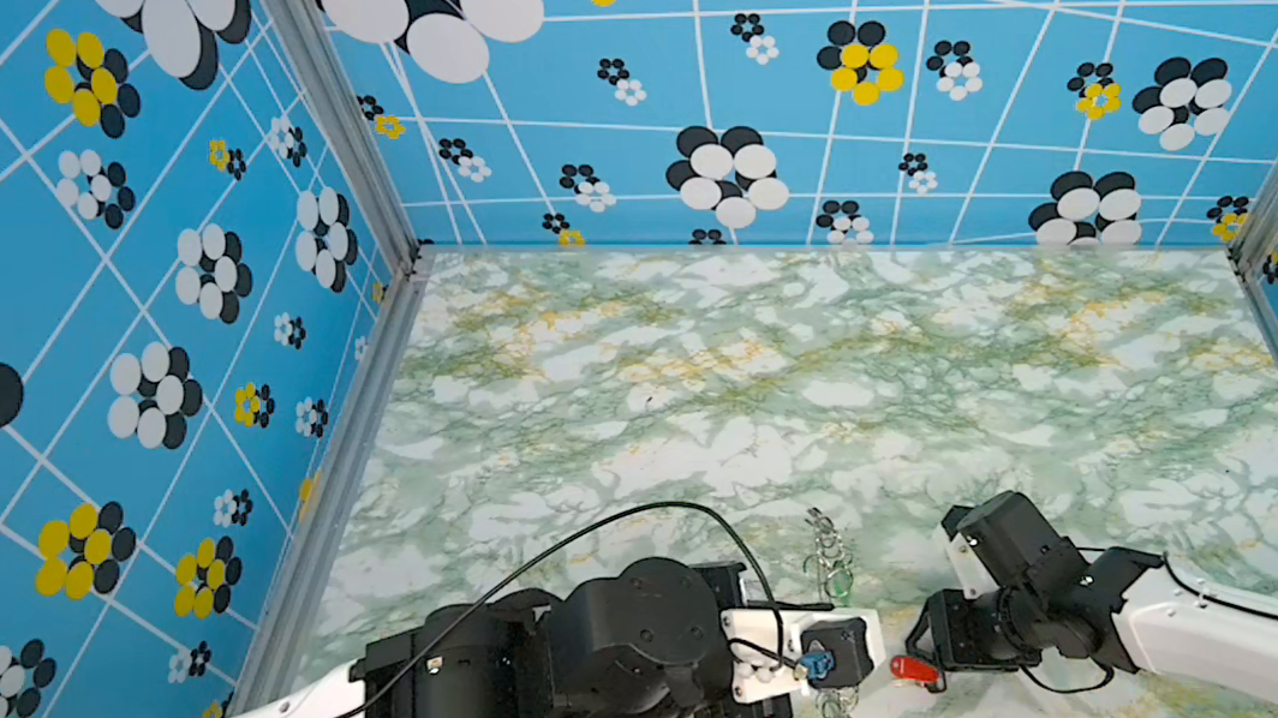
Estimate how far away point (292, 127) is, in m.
0.998
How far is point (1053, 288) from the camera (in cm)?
118.7
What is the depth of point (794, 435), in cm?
104.1
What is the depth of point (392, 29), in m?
1.003
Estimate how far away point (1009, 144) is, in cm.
112.1
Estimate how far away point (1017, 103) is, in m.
1.086
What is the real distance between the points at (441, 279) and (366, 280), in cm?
9.7
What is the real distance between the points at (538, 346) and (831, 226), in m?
0.431
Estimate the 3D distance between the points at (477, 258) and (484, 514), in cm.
39.2
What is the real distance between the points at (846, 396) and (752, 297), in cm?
19.6
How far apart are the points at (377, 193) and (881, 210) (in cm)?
67.4
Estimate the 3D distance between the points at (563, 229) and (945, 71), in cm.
55.9
